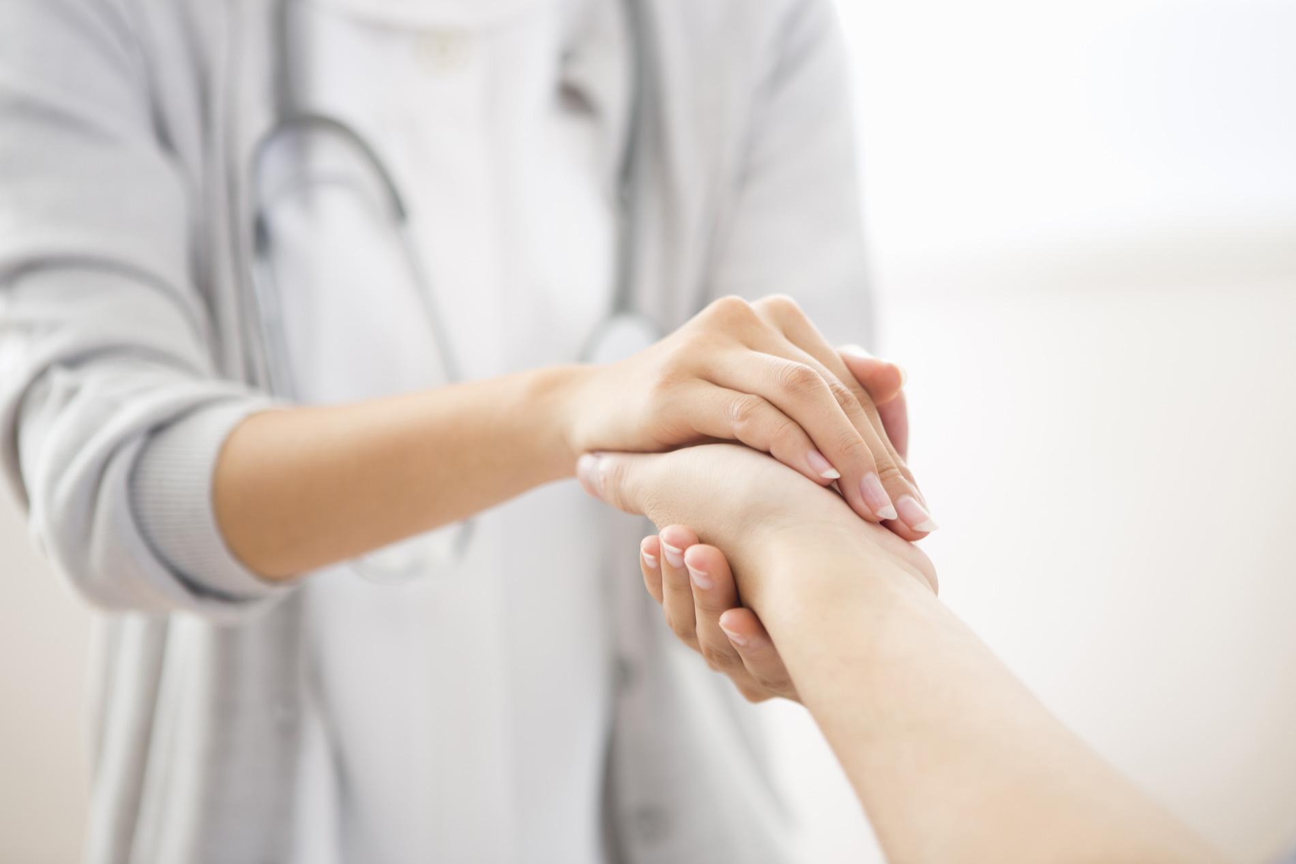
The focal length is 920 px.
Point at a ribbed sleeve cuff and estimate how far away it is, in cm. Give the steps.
Position in the image: (194, 502)
Opposite edges: (183, 417), (207, 593)
Span in pixels = sqrt((207 - 183)**2 + (593 - 417)**2) = 178 px
Real span ~ 9.5 cm
Depth = focal length * real span / span in pixels = 920 * 9.5 / 178 = 49.1 cm
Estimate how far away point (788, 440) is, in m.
0.438
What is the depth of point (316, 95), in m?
0.653
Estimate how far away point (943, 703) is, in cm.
31.9
